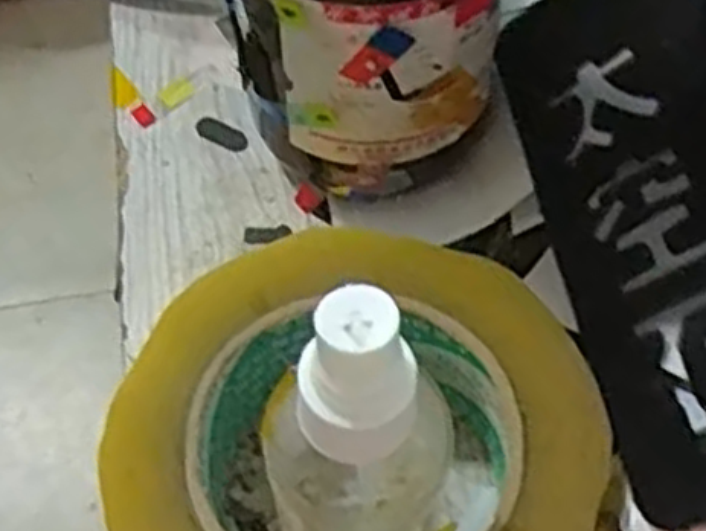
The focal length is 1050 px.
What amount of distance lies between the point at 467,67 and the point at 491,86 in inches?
1.13

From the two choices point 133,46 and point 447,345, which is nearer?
point 447,345

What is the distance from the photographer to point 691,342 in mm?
264

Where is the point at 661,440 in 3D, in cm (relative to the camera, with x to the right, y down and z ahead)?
(7.4, 4.2, 25.8)

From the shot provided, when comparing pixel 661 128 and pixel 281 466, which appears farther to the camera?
pixel 661 128

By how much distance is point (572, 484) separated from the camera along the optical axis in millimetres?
258

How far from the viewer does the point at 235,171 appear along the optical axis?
36.6 centimetres

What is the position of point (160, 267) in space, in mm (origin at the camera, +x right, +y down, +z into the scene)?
(-64, 1, 350)

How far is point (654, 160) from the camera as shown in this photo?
11.27 inches

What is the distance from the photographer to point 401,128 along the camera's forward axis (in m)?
0.32

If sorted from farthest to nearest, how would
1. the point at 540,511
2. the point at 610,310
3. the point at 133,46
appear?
the point at 133,46
the point at 610,310
the point at 540,511

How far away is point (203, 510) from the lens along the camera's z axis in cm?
26.3

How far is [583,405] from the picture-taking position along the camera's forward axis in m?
0.27

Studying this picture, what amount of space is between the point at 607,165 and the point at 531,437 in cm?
8.3

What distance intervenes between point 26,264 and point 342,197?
0.96 m

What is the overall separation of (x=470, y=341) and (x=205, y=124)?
146mm

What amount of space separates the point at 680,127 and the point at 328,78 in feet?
0.32

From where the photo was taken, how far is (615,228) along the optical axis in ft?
0.95

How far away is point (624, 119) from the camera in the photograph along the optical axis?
29.8 centimetres

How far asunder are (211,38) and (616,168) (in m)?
0.18

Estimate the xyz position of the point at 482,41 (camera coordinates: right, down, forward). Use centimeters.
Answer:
(3.8, -6.6, 30.6)

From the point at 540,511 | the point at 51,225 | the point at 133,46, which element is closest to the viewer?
the point at 540,511

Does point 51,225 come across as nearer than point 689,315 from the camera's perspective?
No
